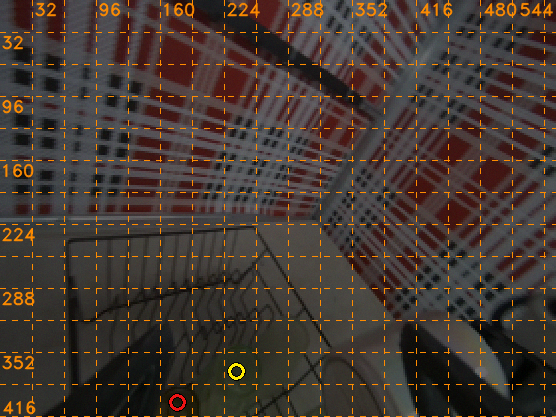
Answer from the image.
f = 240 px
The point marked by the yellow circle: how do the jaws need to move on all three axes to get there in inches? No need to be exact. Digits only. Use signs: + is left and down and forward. 2, 9, 5
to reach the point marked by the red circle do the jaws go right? No
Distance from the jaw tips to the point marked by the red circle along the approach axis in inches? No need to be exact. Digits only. 3
